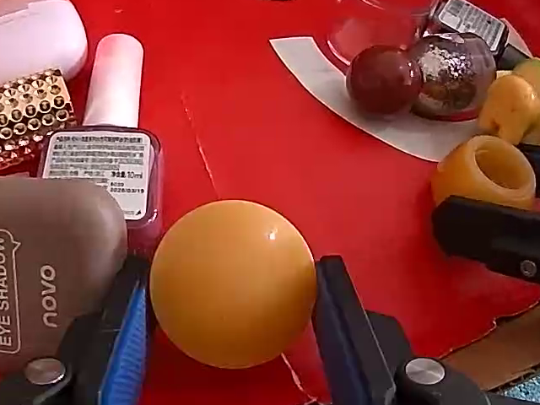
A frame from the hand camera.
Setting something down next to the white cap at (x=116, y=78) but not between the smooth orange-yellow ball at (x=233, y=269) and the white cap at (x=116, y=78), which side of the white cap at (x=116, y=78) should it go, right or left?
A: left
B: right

A

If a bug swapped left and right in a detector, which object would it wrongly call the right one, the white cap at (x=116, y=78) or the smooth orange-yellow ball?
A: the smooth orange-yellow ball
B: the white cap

B

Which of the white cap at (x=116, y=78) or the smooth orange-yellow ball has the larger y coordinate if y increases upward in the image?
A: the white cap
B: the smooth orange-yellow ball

A

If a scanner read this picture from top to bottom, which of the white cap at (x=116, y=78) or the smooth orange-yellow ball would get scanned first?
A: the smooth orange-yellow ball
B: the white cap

B

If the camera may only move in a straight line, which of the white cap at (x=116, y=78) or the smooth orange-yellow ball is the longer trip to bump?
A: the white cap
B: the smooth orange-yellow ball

A

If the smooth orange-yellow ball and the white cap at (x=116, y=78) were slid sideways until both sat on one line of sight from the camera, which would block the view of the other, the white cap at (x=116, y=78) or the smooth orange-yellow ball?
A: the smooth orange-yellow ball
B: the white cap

A

